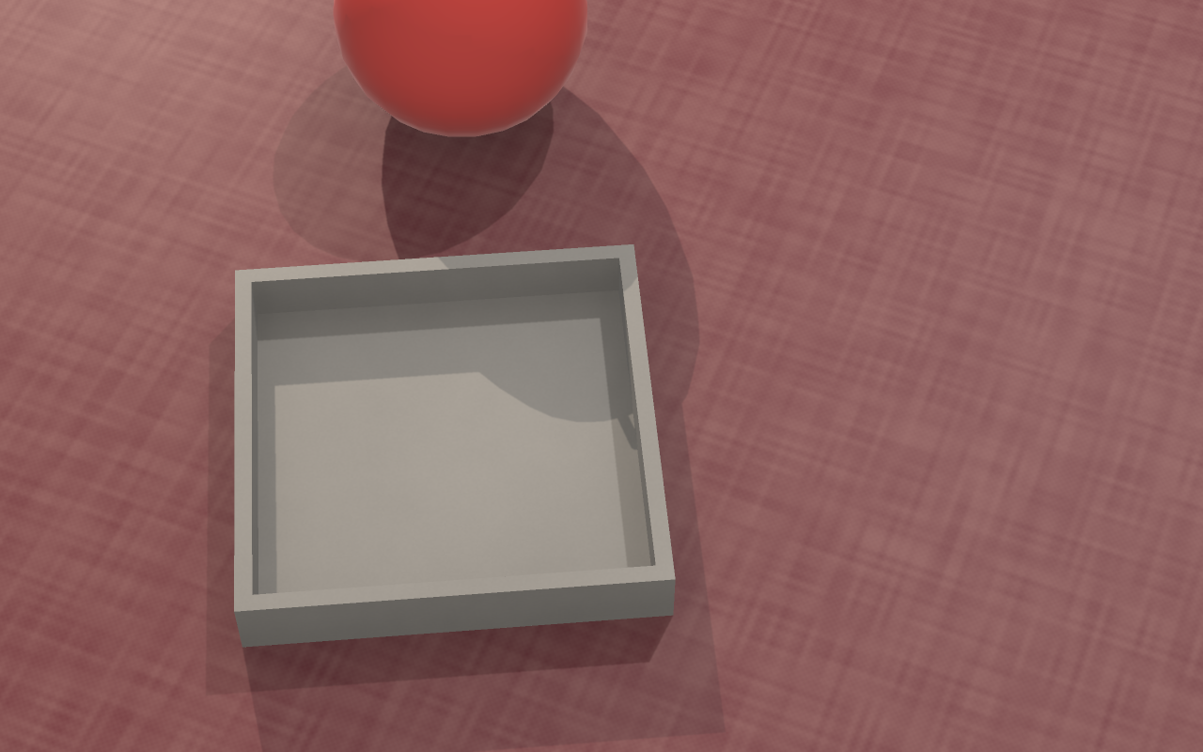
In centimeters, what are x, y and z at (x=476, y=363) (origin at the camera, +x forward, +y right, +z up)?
(60.9, -3.2, 0.3)

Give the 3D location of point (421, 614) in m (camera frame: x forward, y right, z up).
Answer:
(0.559, -0.042, -0.056)

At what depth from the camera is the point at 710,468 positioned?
1.950 feet

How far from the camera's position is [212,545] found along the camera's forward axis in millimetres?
580

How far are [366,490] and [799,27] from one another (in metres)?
0.197

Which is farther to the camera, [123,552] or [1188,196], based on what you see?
[1188,196]

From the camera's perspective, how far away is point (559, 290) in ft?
2.040

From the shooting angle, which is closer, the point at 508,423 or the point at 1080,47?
the point at 508,423

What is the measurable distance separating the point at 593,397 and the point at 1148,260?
15.4 centimetres

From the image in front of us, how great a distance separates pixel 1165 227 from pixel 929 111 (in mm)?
73

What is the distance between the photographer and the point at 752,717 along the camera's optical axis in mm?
554

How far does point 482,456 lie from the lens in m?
0.593

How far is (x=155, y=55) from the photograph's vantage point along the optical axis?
26.62 inches

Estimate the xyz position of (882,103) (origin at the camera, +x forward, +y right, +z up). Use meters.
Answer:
(0.667, 0.079, 0.076)

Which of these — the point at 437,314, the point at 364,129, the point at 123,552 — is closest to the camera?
the point at 123,552

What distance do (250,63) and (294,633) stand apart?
0.620 ft

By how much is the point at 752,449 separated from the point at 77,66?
0.743 feet

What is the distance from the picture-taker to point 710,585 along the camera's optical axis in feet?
1.885

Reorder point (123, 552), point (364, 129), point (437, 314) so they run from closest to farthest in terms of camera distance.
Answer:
point (123, 552)
point (437, 314)
point (364, 129)

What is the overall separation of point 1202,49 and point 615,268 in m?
0.191

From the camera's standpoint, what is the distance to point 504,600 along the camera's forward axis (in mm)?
557

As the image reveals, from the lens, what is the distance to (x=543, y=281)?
618 millimetres
